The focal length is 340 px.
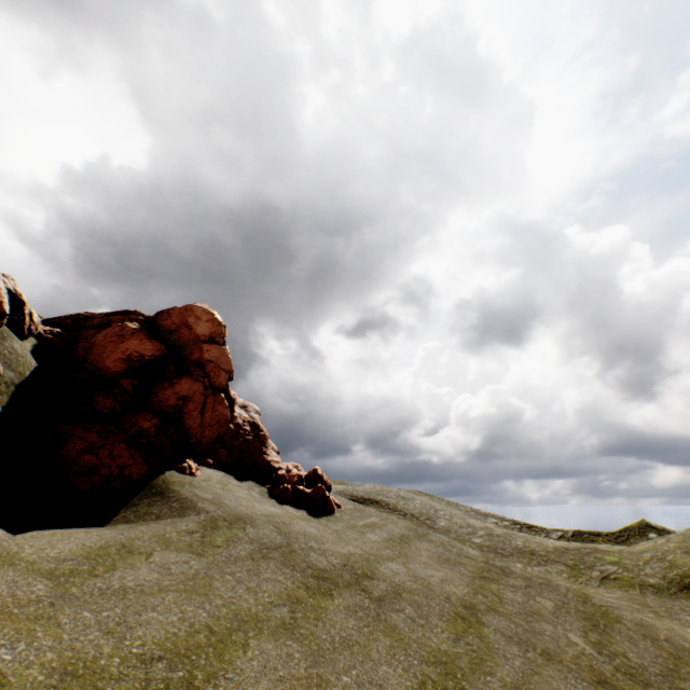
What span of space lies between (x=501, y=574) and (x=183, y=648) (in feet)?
37.8

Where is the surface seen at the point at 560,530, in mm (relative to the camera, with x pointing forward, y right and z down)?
(47812, 29808, 25774)

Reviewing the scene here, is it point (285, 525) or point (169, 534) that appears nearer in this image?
point (169, 534)

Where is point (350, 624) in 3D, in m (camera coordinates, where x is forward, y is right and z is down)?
(7.74, 0.13, 6.28)

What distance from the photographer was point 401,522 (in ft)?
52.4

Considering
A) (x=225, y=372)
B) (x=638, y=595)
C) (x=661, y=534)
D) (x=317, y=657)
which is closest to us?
(x=317, y=657)

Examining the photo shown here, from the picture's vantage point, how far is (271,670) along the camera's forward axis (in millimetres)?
5742

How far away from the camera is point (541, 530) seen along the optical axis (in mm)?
48281

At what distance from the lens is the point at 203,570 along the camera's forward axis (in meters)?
7.84

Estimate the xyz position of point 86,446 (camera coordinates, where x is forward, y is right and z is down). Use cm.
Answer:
(1143, -855, 338)

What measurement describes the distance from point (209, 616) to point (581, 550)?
32153 millimetres

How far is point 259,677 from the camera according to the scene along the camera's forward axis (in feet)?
18.0

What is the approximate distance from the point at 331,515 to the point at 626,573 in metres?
24.0

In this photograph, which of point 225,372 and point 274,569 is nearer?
point 274,569

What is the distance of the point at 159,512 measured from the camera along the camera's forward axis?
34.2 ft

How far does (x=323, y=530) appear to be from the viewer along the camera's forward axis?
12414 mm

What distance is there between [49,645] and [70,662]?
1.36ft

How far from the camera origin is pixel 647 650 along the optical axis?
32.1 ft

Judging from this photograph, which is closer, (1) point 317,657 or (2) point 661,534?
(1) point 317,657

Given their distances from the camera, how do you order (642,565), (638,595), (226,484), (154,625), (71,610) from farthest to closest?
1. (642,565)
2. (638,595)
3. (226,484)
4. (154,625)
5. (71,610)

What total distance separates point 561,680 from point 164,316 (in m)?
19.8

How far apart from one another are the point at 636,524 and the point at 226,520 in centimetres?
5624

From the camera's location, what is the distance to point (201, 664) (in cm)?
534
